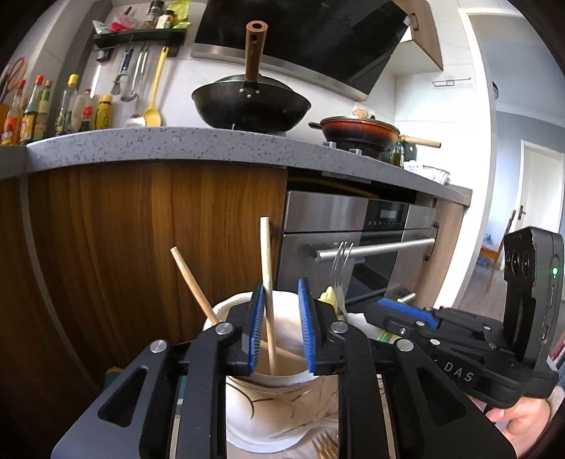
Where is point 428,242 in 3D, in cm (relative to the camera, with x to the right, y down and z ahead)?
(45.2, 2.8, 56.8)

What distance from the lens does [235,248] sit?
349 mm

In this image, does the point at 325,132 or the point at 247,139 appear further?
the point at 325,132

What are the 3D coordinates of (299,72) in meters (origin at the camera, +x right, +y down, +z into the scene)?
(0.074, -0.711, 0.766)

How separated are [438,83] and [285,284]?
53.70 inches

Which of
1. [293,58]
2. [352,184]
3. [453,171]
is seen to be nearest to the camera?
[352,184]

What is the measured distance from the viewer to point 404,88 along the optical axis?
101.1 cm

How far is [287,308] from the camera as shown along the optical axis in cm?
15.9

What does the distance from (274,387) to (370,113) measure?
4.380 ft

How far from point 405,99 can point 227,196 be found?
4.508 feet

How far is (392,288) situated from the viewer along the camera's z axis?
2.074 ft

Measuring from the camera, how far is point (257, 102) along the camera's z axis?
45.1 centimetres

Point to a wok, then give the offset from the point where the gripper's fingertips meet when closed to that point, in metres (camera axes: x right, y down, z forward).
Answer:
(251, 102), offset (-0.075, -0.345, 0.317)

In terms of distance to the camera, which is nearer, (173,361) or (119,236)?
(173,361)

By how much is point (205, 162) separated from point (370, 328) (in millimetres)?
285

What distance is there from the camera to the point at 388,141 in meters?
0.671

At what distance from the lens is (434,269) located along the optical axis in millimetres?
798

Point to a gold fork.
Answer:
(327, 448)

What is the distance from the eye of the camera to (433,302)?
0.957 metres

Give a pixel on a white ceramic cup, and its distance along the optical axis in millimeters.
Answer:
(279, 406), 94 millimeters

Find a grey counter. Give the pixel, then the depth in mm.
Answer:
(177, 145), 236 mm

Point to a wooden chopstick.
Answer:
(267, 282)

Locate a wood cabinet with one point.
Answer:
(159, 230)
